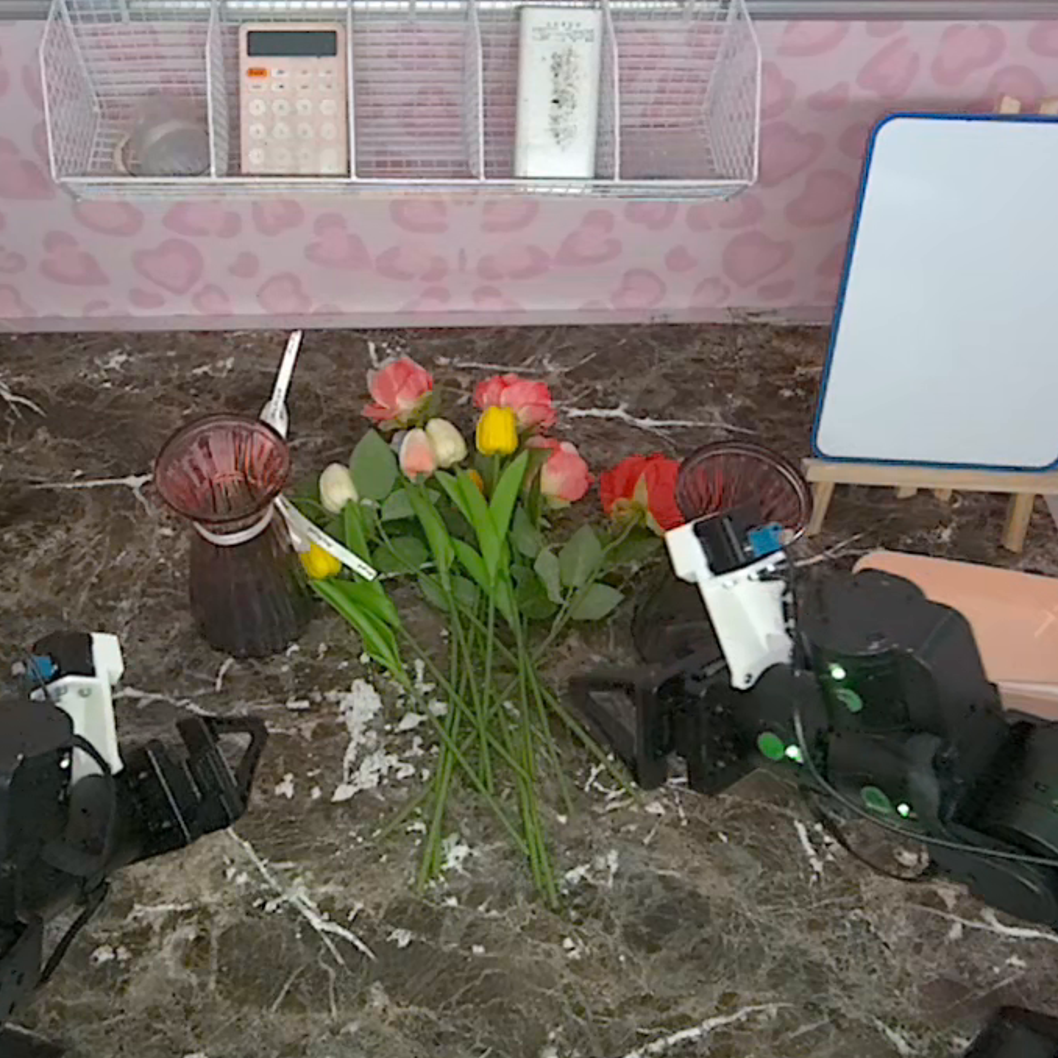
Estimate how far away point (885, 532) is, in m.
1.058
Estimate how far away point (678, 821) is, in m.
0.890
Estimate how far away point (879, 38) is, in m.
1.028
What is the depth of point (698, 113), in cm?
103.6
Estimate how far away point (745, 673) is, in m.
0.626
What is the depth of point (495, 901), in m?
0.858
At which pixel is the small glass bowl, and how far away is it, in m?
(177, 147), 0.969 m
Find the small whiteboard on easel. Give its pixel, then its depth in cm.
(968, 347), 95.6 cm
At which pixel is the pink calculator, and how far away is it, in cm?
(292, 75), 95.8 cm
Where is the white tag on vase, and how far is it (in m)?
(326, 545), 0.949 m
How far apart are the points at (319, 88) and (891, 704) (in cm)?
65.5
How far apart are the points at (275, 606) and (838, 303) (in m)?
0.518
